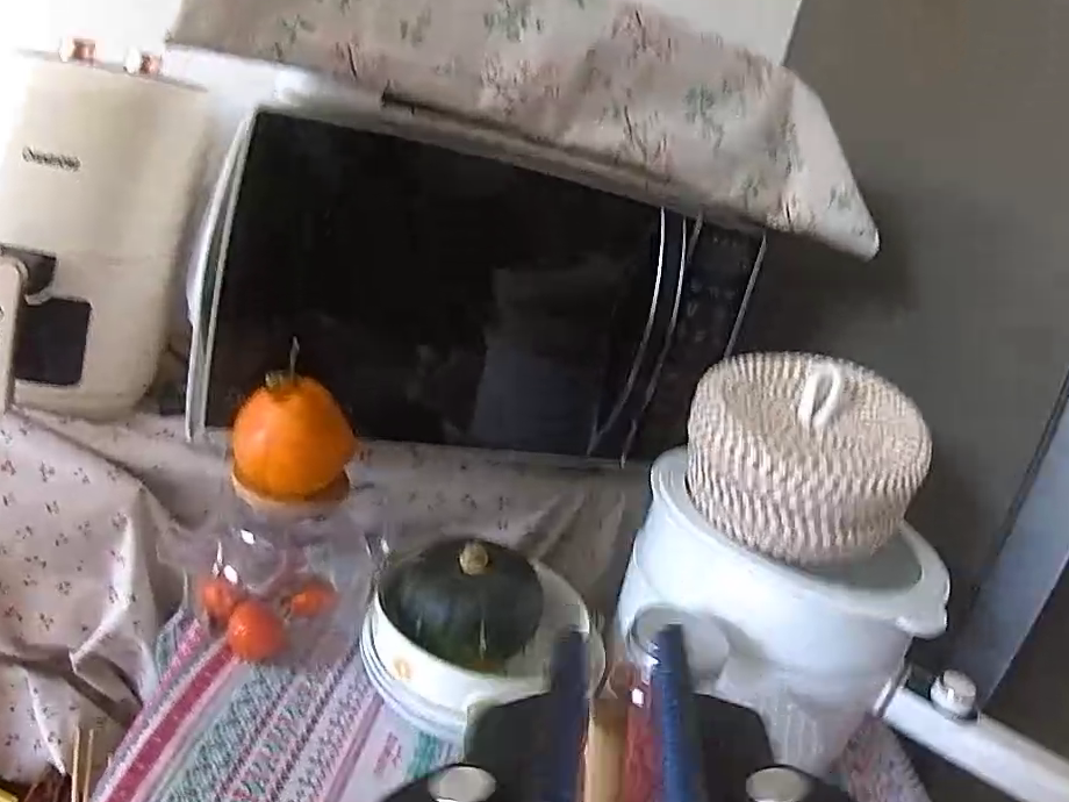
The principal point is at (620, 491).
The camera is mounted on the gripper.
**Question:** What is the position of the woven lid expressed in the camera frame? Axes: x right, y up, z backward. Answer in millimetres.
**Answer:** (103, -33, -413)

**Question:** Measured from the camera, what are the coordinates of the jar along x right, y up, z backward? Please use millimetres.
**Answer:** (-219, -60, -467)

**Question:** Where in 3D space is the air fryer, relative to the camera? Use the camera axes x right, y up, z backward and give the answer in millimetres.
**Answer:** (-423, 179, -401)

